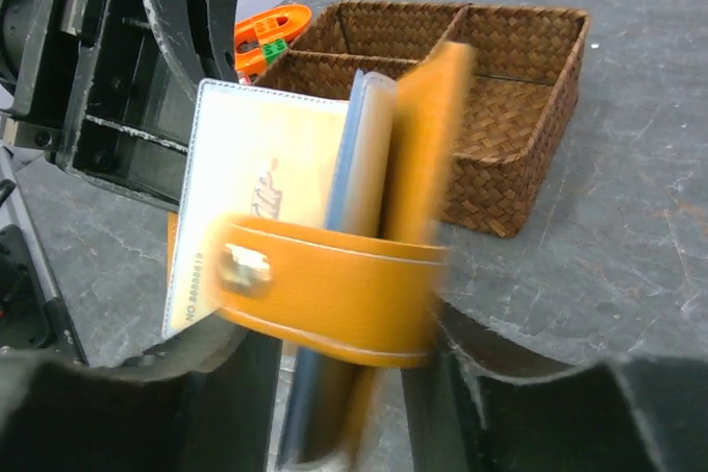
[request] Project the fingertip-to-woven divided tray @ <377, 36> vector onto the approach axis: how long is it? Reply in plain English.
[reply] Along the tool axis, the woven divided tray @ <377, 36> sits beyond the tool tip by 37.7 centimeters.
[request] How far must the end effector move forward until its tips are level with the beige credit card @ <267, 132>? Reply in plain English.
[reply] The forward distance from the fingertips along the tool axis to the beige credit card @ <267, 132> is 3.3 centimeters.
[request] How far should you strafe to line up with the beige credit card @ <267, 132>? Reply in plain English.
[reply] The left/right displacement of the beige credit card @ <267, 132> relative to the tool tip is 2.3 centimeters to the left.
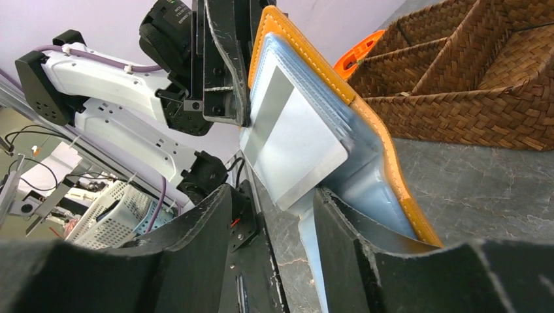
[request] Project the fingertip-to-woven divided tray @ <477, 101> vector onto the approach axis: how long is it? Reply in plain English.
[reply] Along the tool axis, the woven divided tray @ <477, 101> sits beyond the tool tip by 11.7 centimeters.
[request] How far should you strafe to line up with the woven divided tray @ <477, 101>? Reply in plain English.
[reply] The left/right displacement of the woven divided tray @ <477, 101> relative to the tool tip is 18.4 centimeters to the right.
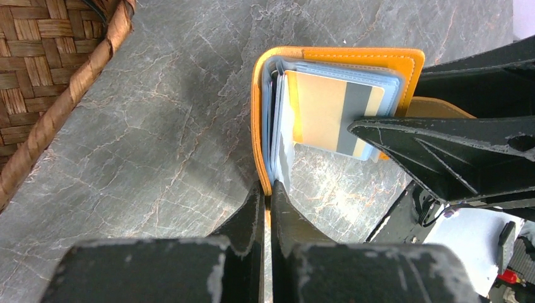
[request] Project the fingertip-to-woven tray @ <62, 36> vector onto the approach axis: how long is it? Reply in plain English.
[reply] Along the tool axis, the woven tray @ <62, 36> sits beyond the tool tip by 4.9 centimeters.
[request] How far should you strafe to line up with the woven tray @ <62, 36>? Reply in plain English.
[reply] The left/right displacement of the woven tray @ <62, 36> relative to the tool tip is 10.1 centimeters to the left.
